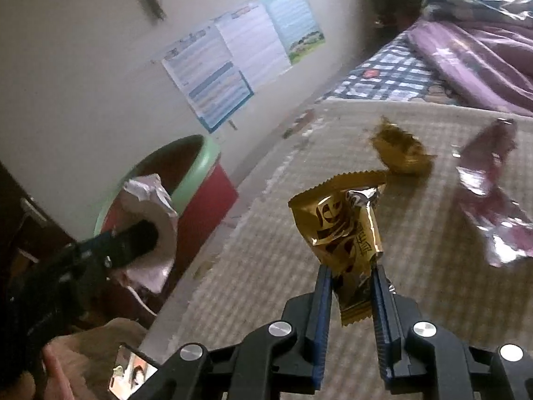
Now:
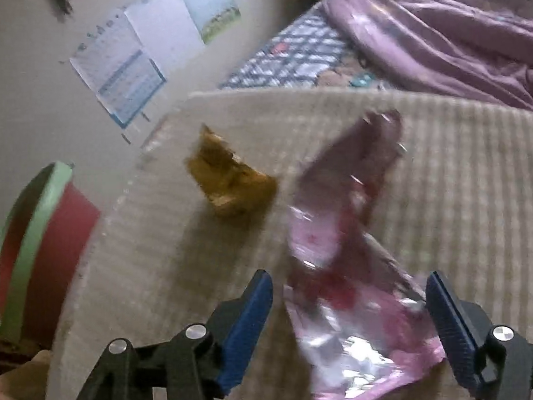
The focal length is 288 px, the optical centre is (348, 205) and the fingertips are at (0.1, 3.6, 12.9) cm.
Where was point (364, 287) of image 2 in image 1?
[500, 215]
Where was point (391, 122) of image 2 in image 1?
[511, 126]
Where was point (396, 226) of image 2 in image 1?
[511, 189]
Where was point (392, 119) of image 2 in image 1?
[511, 124]
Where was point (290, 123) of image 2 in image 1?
[433, 126]
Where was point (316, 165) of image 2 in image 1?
[470, 145]
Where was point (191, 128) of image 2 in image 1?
[344, 123]
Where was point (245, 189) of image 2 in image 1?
[421, 158]
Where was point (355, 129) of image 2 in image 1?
[489, 129]
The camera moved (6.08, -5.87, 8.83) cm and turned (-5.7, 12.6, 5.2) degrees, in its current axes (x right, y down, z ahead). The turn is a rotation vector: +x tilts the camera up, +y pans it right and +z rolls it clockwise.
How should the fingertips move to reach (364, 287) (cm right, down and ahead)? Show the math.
Same point in image 1: (500, 215)
Lens distortion: large, but it mostly cancels out here
Without the rotation = (500, 215) rotated by (5.7, -12.6, -5.2) degrees = (426, 177)
Parallax in y = 177 - 287 = -110 px
Pixels from centre = 177 - 205 = -28 px
Depth = (focal length × move down - pixels from centre × move ahead) / parallax = (288 × (-5.87) - (-28) × 8.83) / (-110) = (-1690.56 - (-247.24)) / (-110) = -1443.32 / (-110) = 13.1 cm
Right of the camera ≈ 0.7 cm
Down from the camera ≈ 3.9 cm
From the fingertips = (right, down, depth) - fingertips = (0.7, 3.9, 13.1) - (0.1, 3.6, 12.9) = (0.6, 0.3, 0.2) cm
Would closing now pinch that exact spot? yes
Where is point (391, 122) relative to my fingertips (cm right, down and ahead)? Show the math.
Same point in image 1: (511, 126)
Lens distortion: too large to triangulate
Depth ≈ 13.7 cm
Right of the camera ≈ 2.1 cm
Down from the camera ≈ -4.1 cm
From the fingertips = (right, down, depth) - fingertips = (2.1, -4.1, 13.7) - (0.1, 3.6, 12.9) = (2.0, -7.7, 0.8) cm
Would closing now pinch that exact spot? no
